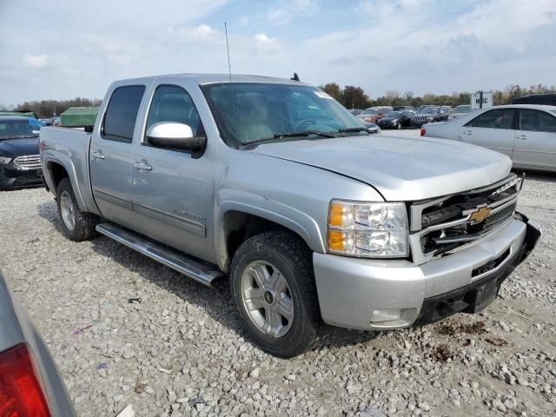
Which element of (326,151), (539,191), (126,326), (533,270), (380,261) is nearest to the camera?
(380,261)

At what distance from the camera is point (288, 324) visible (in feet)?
9.03

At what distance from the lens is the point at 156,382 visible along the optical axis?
2.71m

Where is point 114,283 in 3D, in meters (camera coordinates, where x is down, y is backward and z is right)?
(0.73, -4.21, -1.59)

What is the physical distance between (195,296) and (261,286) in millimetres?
1173

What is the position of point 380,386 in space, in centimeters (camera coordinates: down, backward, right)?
(106, -259, 61)

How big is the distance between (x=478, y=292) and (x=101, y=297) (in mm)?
3104

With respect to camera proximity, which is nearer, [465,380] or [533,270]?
[465,380]

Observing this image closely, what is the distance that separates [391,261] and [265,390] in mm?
1084

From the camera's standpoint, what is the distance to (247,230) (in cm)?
313

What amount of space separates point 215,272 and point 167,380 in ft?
2.82

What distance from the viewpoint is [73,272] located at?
4.54m

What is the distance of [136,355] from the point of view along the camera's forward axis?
118 inches

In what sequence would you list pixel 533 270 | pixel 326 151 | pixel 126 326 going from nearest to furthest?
pixel 326 151 < pixel 126 326 < pixel 533 270

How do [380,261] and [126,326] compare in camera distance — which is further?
[126,326]

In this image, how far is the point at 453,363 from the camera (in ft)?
9.08

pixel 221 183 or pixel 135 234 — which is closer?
pixel 221 183

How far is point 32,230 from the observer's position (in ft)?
20.4

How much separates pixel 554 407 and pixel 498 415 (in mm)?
329

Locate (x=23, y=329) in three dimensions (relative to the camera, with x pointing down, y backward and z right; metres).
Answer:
(0.35, -1.27, -0.75)

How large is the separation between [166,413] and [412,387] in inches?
56.4

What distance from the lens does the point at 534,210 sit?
254 inches

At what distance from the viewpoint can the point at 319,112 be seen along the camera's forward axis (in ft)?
12.6
